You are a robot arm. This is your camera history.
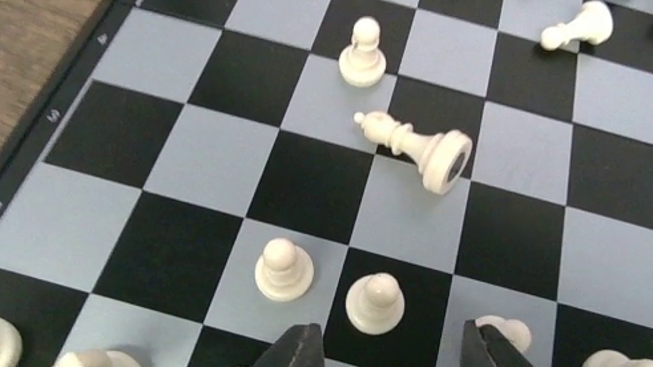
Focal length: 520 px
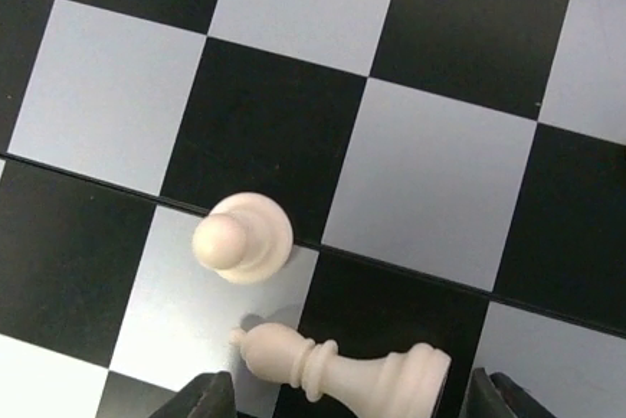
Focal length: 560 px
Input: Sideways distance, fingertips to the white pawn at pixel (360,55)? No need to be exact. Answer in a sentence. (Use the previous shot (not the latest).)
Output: The left/right gap between the gripper fingers and the white pawn at pixel (360,55) measures 10 millimeters left.
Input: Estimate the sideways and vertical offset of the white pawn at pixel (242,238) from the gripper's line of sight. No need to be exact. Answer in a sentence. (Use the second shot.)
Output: In the wrist camera view, aligning the jaws with the white pawn at pixel (242,238) takes a move of 16 millimeters left and 33 millimeters up.
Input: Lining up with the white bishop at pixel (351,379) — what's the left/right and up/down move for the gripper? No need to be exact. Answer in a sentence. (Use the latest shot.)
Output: For a straight-on approach to the white bishop at pixel (351,379), shift the end effector 0 millimeters right and 6 millimeters up.
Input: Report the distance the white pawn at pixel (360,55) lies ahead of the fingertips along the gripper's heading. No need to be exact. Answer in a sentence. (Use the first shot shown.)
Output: The white pawn at pixel (360,55) lies ahead of the gripper tips, along the gripper axis, by 95 millimeters.
